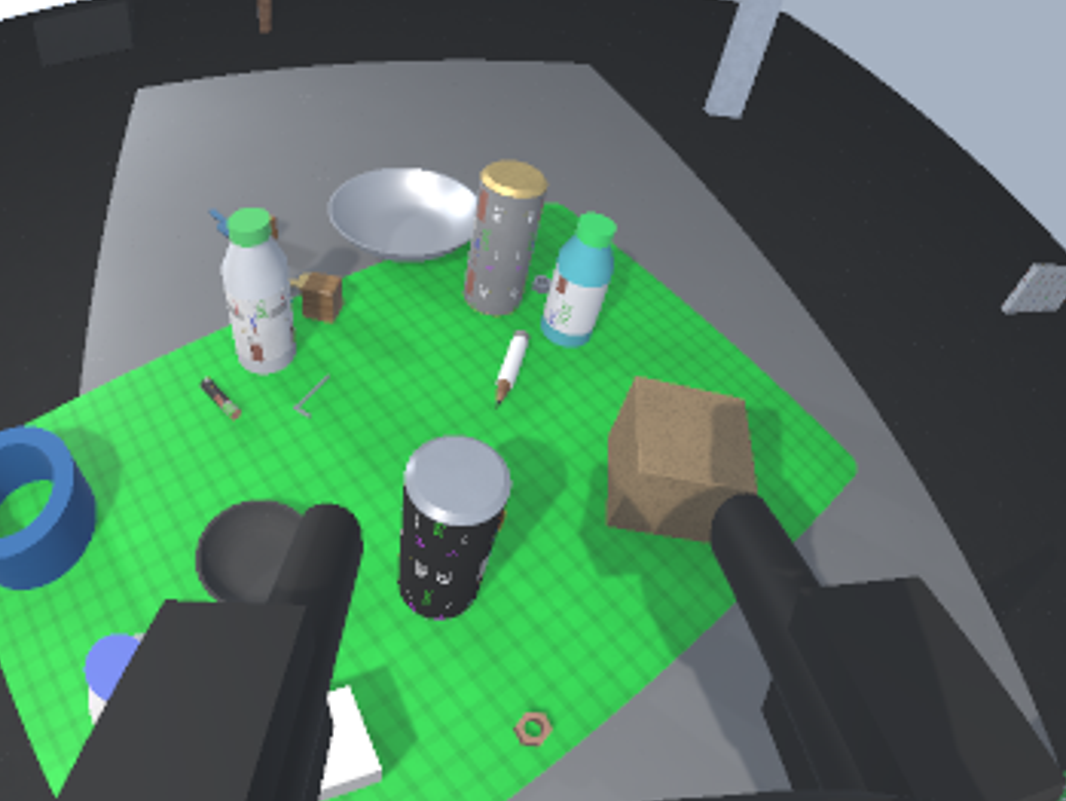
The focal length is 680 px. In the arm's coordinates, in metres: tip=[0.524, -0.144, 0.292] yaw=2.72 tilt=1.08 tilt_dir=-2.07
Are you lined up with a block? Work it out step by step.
Block: pixel (349, 750)
Where the gripper would land if lowered vertically: (432, 768)
Offset right in the picture ≈ -0.047 m
Offset up in the picture ≈ 0.000 m
Picture right, in the arm's axes = (cos(yaw), sin(yaw)) = (cos(2.72), sin(2.72)) = (-0.912, 0.409)
Picture up, in the arm's axes = (-sin(yaw), cos(yaw)) = (-0.409, -0.912)
Move = offset right * picture right + offset up * picture up = -0.047 * (-0.912, 0.409) + 0.000 * (-0.409, -0.912) = (0.043, -0.019) m
Target = tip + move = (0.524, -0.144) + (0.043, -0.019) = (0.567, -0.163) m
Length of the move = sqrt(0.043^2 + (-0.019)^2) = 0.047 m
Lined up (within 0.02 m)? 0.047 >= 0.02, so no
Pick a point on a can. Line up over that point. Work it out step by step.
Can: pixel (450, 524)
Where the gripper would land if lowered vertically: (432, 768)
Offset right in the picture ≈ -0.003 m
Offset up in the picture ≈ 0.095 m
Picture right, in the arm's axes = (cos(yaw), sin(yaw)) = (cos(2.72), sin(2.72)) = (-0.912, 0.409)
Picture up, in the arm's axes = (-sin(yaw), cos(yaw)) = (-0.409, -0.912)
Move = offset right * picture right + offset up * picture up = -0.003 * (-0.912, 0.409) + 0.095 * (-0.409, -0.912) = (-0.036, -0.088) m
Target = tip + move = (0.524, -0.144) + (-0.036, -0.088) = (0.488, -0.232) m
Length of the move = sqrt((-0.036)^2 + (-0.088)^2) = 0.095 m
Already lined up (within 0.02 m)? 0.095 >= 0.02, so no
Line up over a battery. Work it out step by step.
Battery: pixel (221, 398)
Where the gripper would land if lowered vertically: (432, 768)
Offset right in the picture ≈ -0.171 m
Offset up in the picture ≈ 0.257 m
Picture right, in the arm's axes = (cos(yaw), sin(yaw)) = (cos(2.72), sin(2.72)) = (-0.912, 0.409)
Picture up, in the arm's axes = (-sin(yaw), cos(yaw)) = (-0.409, -0.912)
Move = offset right * picture right + offset up * picture up = -0.171 * (-0.912, 0.409) + 0.257 * (-0.409, -0.912) = (0.051, -0.304) m
Target = tip + move = (0.524, -0.144) + (0.051, -0.304) = (0.575, -0.448) m
Length of the move = sqrt(0.051^2 + (-0.304)^2) = 0.308 m
Already lined up (within 0.02 m)? 0.308 >= 0.02, so no
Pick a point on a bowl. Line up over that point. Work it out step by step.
Bowl: pixel (245, 551)
Where the gripper would land if lowered vertically: (432, 768)
Offset right in the picture ≈ -0.129 m
Offset up in the picture ≈ 0.133 m
Picture right, in the arm's axes = (cos(yaw), sin(yaw)) = (cos(2.72), sin(2.72)) = (-0.912, 0.409)
Picture up, in the arm's axes = (-sin(yaw), cos(yaw)) = (-0.409, -0.912)
Move = offset right * picture right + offset up * picture up = -0.129 * (-0.912, 0.409) + 0.133 * (-0.409, -0.912) = (0.063, -0.174) m
Target = tip + move = (0.524, -0.144) + (0.063, -0.174) = (0.587, -0.318) m
Length of the move = sqrt(0.063^2 + (-0.174)^2) = 0.185 m
Already lined up (within 0.02 m)? 0.185 >= 0.02, so no
